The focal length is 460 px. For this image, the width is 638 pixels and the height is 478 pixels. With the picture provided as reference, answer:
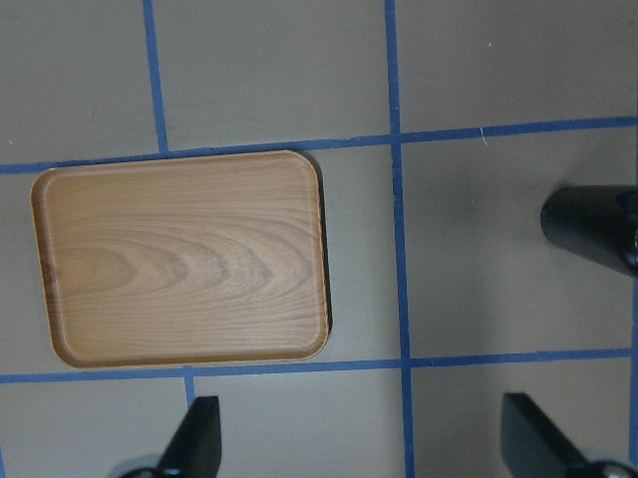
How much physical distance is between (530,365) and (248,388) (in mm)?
310

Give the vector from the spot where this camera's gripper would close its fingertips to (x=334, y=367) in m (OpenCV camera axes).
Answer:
(0.000, 0.085, 0.349)

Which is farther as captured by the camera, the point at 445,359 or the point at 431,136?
the point at 445,359

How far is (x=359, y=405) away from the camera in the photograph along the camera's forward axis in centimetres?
51.4

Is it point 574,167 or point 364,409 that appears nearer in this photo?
point 574,167

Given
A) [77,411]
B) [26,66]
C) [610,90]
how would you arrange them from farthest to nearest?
[77,411], [26,66], [610,90]

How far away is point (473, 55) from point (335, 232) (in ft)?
0.74

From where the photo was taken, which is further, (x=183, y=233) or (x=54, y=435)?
(x=54, y=435)

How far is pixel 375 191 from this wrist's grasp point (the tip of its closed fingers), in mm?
341

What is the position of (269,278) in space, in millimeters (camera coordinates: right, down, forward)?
(-58, 44, 499)

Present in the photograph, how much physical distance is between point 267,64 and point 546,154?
0.979 ft

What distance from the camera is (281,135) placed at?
480mm

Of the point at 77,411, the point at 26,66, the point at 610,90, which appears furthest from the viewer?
the point at 77,411

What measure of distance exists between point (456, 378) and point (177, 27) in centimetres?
47.4

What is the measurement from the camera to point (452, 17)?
0.45 m

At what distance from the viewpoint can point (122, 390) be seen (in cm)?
52.9

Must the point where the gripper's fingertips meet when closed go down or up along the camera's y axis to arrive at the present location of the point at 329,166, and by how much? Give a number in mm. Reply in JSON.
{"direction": "up", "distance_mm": 133}

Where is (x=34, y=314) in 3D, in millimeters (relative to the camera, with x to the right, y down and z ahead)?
(-328, 87, 522)

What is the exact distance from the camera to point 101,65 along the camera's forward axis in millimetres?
481

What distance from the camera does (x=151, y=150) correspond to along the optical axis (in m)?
0.49

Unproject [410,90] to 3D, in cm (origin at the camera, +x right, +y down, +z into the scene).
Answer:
(8.8, -15.0, 46.6)

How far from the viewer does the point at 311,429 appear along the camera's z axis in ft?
1.71

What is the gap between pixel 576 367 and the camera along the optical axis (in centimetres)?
49.4

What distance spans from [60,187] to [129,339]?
0.18 meters

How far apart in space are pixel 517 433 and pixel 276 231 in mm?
378

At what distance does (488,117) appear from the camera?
465 millimetres

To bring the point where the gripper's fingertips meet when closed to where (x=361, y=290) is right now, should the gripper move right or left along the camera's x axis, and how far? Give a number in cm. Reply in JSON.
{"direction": "right", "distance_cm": 2.9}
